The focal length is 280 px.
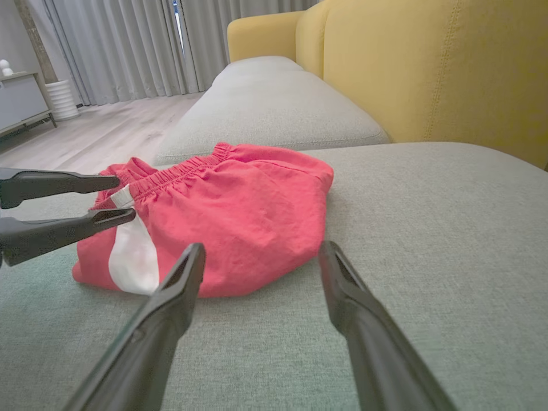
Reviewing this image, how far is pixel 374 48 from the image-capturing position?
794 millimetres

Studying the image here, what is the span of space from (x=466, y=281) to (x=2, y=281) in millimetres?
379

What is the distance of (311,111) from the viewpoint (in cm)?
71.6

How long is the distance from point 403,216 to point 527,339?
132 millimetres

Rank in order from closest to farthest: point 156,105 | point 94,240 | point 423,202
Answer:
point 94,240 < point 423,202 < point 156,105

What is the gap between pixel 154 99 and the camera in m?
3.37

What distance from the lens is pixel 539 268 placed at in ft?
0.70

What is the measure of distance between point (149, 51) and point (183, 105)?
1005 millimetres

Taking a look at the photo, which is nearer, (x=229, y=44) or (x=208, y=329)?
(x=208, y=329)

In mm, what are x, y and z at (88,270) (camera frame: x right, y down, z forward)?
(-141, 49, 202)

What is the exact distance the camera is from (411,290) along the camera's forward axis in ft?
0.66

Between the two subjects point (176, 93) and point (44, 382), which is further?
point (176, 93)

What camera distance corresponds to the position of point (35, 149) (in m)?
2.03

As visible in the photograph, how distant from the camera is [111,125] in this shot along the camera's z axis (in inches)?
95.73

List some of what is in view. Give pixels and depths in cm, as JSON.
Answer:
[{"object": "garment", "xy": [234, 217], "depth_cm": 21.4}]

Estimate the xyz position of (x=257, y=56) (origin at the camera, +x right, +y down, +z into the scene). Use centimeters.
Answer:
(-15.3, -130.9, 257.7)

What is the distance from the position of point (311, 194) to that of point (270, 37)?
267.8 cm

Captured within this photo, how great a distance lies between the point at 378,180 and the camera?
33.8 cm
